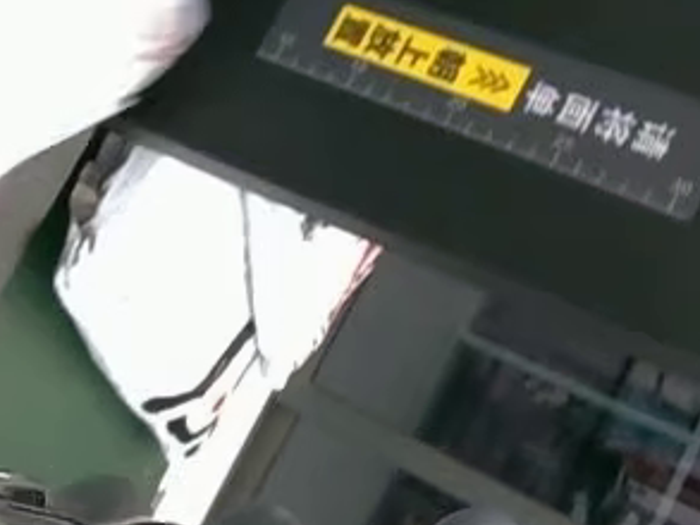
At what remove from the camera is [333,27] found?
1.507 feet

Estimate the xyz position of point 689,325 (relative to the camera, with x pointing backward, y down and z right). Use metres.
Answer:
(-0.388, 0.023, 0.123)

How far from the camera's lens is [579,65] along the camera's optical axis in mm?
427

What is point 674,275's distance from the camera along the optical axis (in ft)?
1.293

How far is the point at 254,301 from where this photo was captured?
0.666 m

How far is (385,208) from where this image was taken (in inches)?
16.93

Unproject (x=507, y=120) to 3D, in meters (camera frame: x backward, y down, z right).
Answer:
(-0.427, -0.058, 0.063)

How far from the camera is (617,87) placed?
1.377 feet

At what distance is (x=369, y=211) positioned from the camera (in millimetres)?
431

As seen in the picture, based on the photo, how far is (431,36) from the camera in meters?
0.446

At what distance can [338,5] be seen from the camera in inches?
18.19
